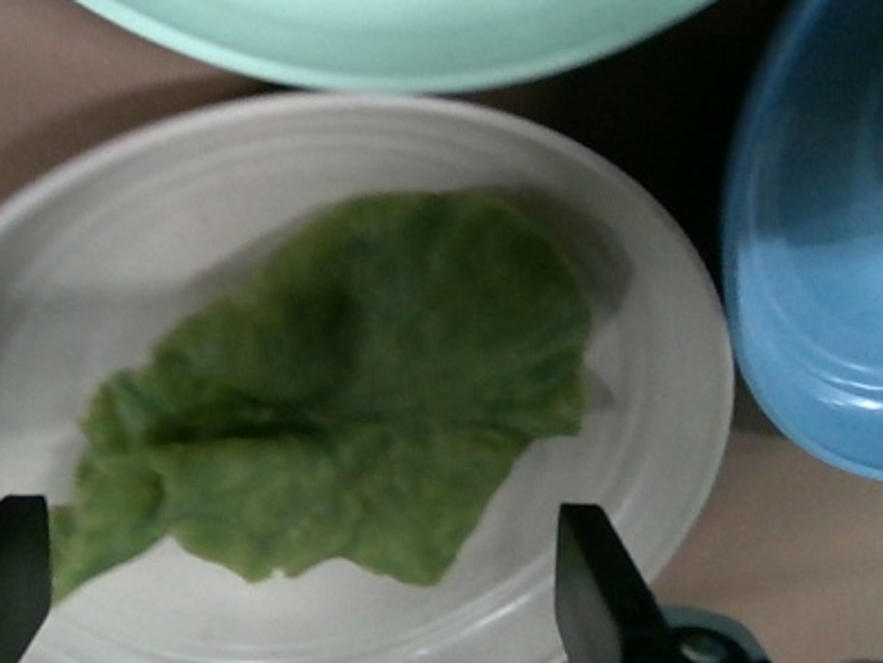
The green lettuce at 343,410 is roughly 0.117 metres across.
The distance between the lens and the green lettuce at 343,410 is 0.200 metres.
